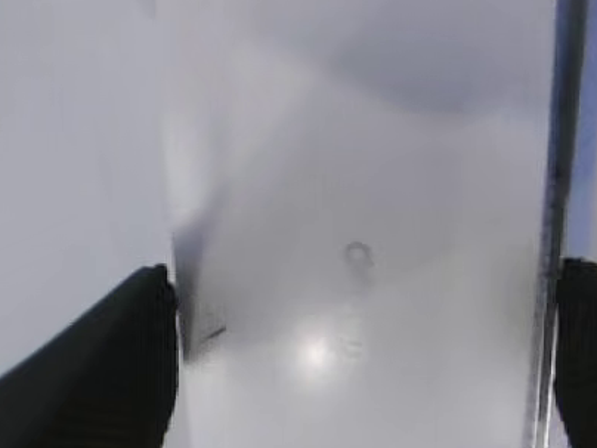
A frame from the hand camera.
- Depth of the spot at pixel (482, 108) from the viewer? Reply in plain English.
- Looks like 0.104 meters.
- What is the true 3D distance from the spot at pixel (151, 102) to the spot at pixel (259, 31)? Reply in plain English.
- ~0.061 meters
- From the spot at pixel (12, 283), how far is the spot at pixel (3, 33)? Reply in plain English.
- 0.058 meters
